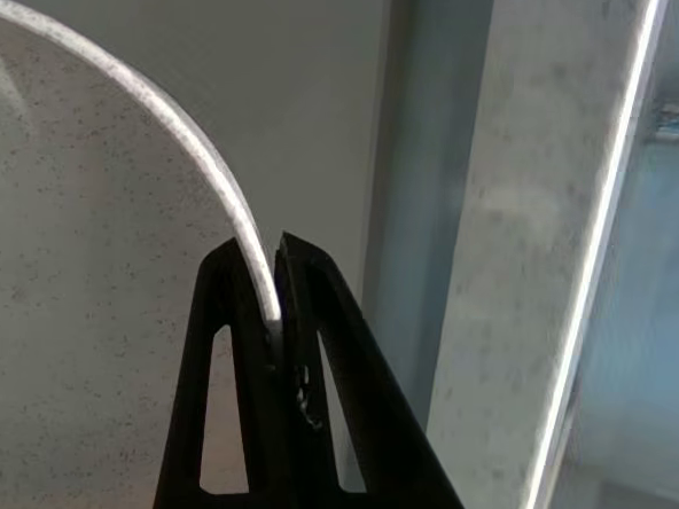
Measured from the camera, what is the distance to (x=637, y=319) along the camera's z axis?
2.735ft

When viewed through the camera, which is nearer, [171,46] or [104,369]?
[104,369]

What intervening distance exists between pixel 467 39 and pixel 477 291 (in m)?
0.082

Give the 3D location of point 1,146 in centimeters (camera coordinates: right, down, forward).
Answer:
(-7.2, -2.3, 15.0)

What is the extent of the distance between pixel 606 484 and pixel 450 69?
68.0cm

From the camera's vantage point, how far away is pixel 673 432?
856 millimetres

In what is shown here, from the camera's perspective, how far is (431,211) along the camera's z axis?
260 millimetres

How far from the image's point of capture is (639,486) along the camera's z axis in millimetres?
811

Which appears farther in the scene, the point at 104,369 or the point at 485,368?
the point at 485,368

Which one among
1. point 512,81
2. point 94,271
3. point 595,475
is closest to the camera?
point 94,271

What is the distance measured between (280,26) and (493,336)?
13.0 centimetres

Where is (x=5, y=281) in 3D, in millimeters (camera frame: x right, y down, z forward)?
(-77, 6, 162)

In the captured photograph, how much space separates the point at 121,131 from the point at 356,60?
0.126m

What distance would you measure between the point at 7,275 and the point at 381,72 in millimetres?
143

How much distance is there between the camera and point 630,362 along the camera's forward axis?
33.51 inches

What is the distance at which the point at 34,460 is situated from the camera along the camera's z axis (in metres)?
0.163

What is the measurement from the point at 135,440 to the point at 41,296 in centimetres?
4.0

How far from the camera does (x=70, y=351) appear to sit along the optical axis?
164 mm

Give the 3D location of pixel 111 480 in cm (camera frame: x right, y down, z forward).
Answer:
(-5.2, 5.2, 16.1)

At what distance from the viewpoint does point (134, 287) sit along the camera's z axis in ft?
0.518

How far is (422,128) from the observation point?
25.2 cm

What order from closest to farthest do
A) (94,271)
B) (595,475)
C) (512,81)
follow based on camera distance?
(94,271), (512,81), (595,475)
